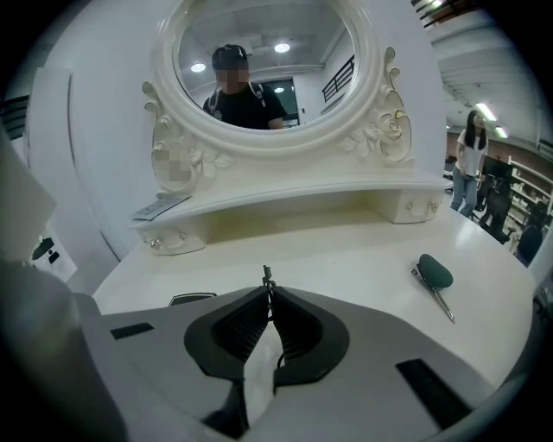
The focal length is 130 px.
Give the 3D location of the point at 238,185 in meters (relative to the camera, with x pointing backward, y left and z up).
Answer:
(-0.288, 0.085, 0.084)

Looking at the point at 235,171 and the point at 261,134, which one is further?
the point at 235,171

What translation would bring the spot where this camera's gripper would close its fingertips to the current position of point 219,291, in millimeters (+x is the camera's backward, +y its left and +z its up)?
(-48, 66, -39)

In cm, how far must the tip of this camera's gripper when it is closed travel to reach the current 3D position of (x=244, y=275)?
8.0

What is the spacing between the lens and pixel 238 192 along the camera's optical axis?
0.210m

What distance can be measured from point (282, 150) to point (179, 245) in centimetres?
27.9

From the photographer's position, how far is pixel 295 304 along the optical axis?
0.238 feet

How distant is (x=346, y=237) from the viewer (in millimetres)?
207

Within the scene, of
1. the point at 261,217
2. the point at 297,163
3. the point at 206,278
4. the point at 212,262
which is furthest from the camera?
the point at 261,217

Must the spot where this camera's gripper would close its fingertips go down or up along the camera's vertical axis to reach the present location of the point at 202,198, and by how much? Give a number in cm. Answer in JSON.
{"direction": "up", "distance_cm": 9.6}

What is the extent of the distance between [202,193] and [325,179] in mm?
261

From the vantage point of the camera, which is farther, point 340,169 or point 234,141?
point 340,169

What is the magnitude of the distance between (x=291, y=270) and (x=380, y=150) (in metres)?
0.332

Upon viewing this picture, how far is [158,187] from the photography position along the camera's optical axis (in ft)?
0.927

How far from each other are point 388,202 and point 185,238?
1.330ft

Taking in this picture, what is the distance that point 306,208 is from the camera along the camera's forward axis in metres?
0.307

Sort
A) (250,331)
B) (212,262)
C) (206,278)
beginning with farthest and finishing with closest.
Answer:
(212,262) → (206,278) → (250,331)

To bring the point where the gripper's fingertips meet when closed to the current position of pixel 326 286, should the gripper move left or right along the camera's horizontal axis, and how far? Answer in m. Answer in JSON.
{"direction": "right", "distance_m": 0.067}

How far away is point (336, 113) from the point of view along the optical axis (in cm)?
20.3

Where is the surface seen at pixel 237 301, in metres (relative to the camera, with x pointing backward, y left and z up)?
(-0.076, 0.025, -0.052)

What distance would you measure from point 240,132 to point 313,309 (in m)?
0.291

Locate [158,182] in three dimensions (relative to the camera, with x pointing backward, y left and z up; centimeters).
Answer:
(-27.2, 30.9, 10.5)

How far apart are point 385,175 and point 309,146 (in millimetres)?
160

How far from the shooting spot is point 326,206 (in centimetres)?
30.4

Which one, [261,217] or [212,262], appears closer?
[212,262]

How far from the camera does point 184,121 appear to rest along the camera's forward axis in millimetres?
204

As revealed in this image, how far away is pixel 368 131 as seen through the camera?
0.221 m
